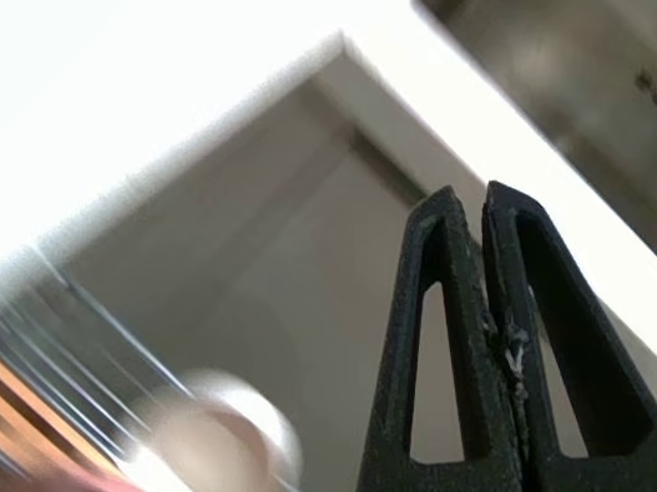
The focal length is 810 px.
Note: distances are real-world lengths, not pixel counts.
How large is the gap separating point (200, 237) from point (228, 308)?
75 mm

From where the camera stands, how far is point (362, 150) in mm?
574

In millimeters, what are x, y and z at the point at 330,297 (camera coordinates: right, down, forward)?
(4, 42, 676)

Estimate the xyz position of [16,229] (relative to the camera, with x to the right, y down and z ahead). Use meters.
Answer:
(-0.113, -0.006, 0.313)

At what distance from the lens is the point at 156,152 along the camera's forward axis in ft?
1.221

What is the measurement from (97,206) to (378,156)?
0.264m

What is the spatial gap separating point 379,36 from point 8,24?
241 mm

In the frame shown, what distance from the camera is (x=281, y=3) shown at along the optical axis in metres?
0.487

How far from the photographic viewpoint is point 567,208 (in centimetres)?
55.1

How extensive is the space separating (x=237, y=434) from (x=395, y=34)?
317 mm

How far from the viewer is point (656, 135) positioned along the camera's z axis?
0.980 metres

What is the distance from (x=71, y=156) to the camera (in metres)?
0.344

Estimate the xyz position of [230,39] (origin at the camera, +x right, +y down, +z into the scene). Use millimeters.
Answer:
(-51, -111, 441)

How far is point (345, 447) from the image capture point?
75.6 centimetres

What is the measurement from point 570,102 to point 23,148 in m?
0.828

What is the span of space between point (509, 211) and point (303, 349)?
618 mm

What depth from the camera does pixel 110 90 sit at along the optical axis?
375mm

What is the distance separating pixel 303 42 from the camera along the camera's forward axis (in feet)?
1.571
